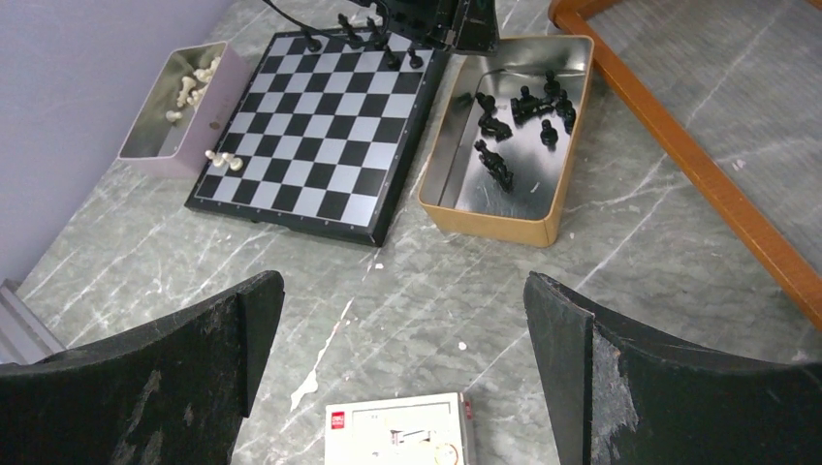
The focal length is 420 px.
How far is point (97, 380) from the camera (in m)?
0.07
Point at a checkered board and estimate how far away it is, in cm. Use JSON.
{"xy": [327, 125], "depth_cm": 48.8}
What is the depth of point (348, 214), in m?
0.42
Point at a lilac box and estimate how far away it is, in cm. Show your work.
Pixel: (164, 135)
Edges: (152, 176), (222, 42)
Apparent size = sqrt((222 - 152)^2 + (176 - 42)^2) = 151 px
Actual size ≈ 21.3 cm
Distance from the camera = focal length * actual size / apparent size = 420 * 21.3 / 151 = 59.2 cm
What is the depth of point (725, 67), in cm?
37.0
